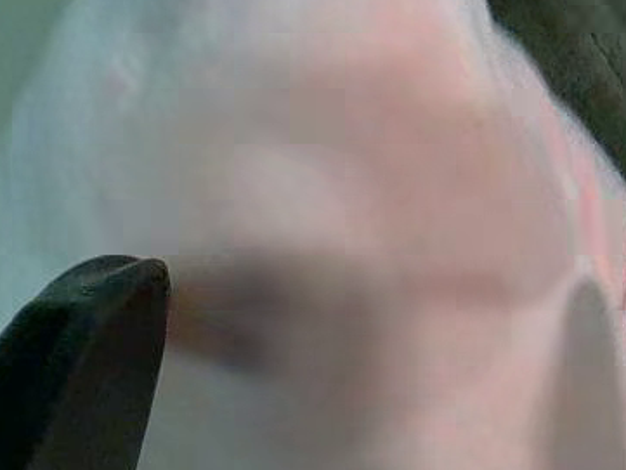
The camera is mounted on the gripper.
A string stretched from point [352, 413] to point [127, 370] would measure 3.7 cm.
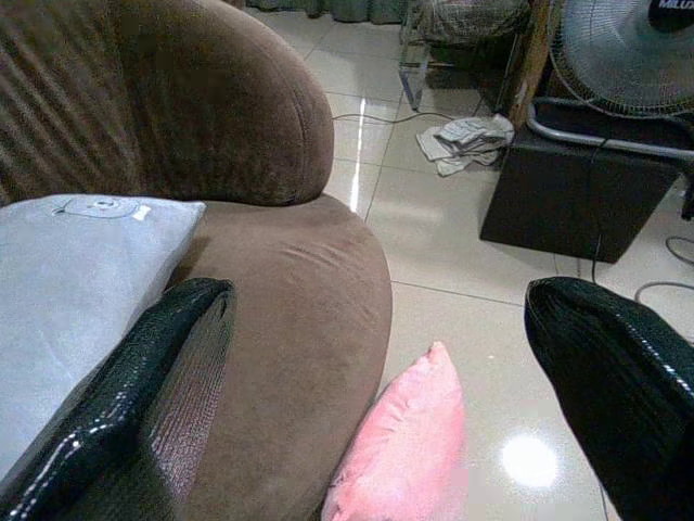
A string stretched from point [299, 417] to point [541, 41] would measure 138.2 cm.
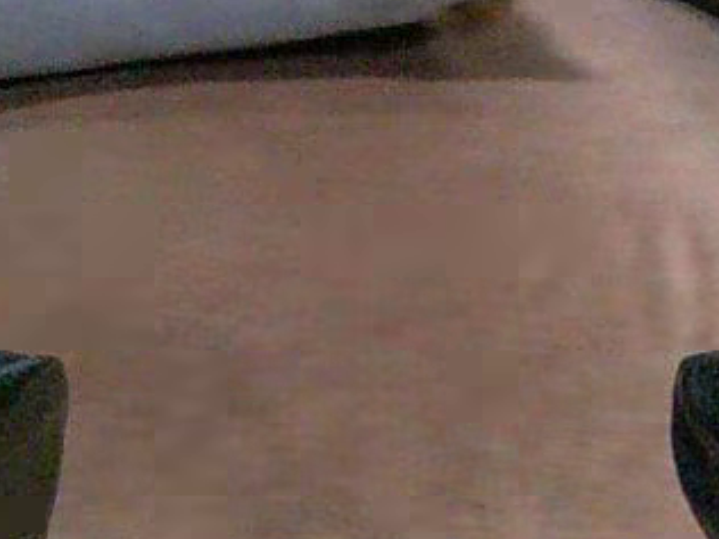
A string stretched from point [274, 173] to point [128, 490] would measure 14.9 cm.
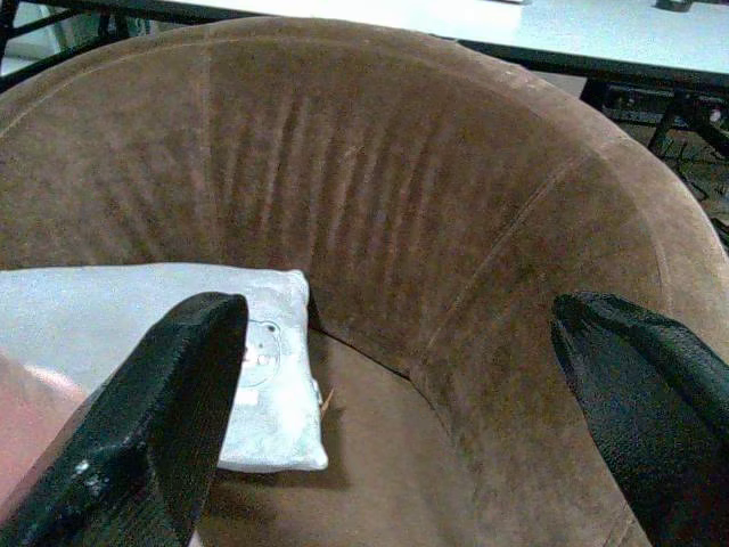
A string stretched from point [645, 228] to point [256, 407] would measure 37.0 cm.
